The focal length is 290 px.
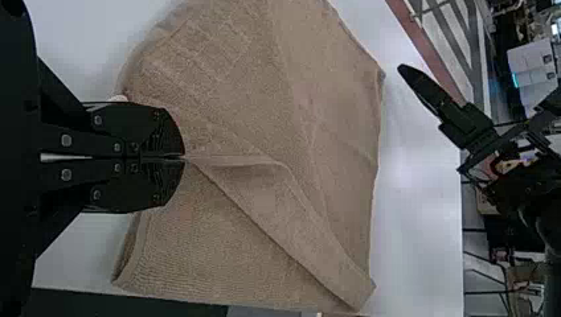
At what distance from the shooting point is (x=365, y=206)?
47.1cm

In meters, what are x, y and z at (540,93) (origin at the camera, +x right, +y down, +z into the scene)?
(6.096, -1.510, 6.658)

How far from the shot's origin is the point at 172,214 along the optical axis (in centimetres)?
25.2

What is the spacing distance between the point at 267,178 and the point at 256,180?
0.016 m

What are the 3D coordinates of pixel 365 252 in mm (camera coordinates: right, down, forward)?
(134, 151, 451)

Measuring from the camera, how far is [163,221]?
0.246 m

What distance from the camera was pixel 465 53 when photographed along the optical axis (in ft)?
16.023

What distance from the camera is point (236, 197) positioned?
294 millimetres

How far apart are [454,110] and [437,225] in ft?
1.230

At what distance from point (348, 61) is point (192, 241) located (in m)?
0.370

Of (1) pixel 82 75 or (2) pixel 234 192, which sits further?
(2) pixel 234 192

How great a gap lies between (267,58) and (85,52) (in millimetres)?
186

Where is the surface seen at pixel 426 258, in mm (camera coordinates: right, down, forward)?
(321, 222, 625)

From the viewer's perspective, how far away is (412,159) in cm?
62.0

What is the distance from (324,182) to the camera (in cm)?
40.1

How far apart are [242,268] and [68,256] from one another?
15.2 cm

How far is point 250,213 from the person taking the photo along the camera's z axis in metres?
0.305

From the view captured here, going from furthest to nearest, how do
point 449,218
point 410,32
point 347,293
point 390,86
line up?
point 410,32 > point 449,218 > point 390,86 > point 347,293

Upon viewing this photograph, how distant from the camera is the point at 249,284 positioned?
29.8 cm

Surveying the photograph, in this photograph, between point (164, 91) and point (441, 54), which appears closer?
point (164, 91)

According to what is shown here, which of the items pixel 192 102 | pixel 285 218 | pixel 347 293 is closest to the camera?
pixel 192 102

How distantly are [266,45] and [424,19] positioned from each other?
13.286 feet

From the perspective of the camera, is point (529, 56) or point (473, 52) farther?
point (529, 56)
